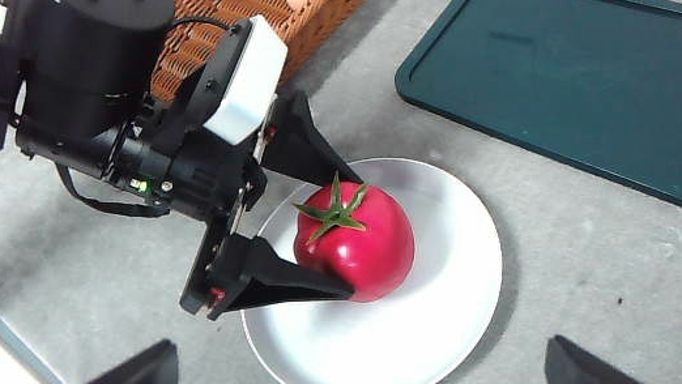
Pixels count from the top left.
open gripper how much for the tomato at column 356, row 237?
0.081 m

